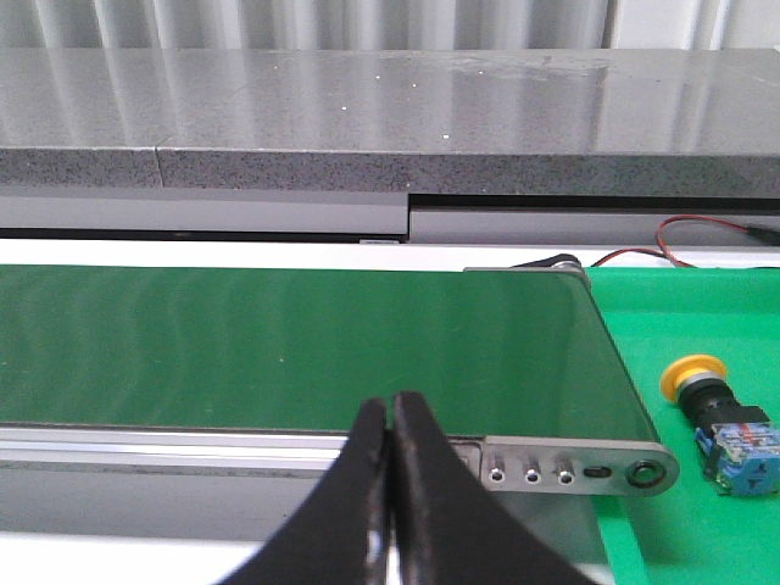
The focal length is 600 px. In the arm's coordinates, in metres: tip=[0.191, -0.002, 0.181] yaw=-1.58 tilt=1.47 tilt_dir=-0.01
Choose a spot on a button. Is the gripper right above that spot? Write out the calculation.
Button: pixel (718, 421)
Where the gripper would land: below the image
Error right in the image ≈ 0.171 m
Error up in the image ≈ 0.167 m
Image right, in the arm's axes = (cos(yaw), sin(yaw)) = (cos(-1.58), sin(-1.58)) = (-0.009, -1.000)
Image up, in the arm's axes = (-sin(yaw), cos(yaw)) = (1.000, -0.009)
Move = error right × image right + error up × image up = 0.171 × (-0.009, -1.000) + 0.167 × (1.000, -0.009) = (0.165, -0.173) m
Target = tip + move = (0.191, -0.002) + (0.165, -0.173) = (0.356, -0.175) m
Length of the move = √(0.165² + (-0.173)²) = 0.239 m
Lined up (within 0.02 m)? 0.239 ≥ 0.02, so no
